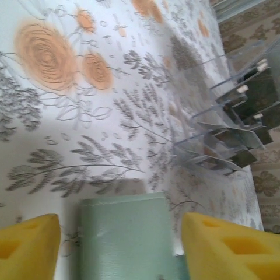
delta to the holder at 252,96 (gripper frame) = right by 14.2 centimetres, up by 0.9 centimetres, forward by 16.9 centimetres
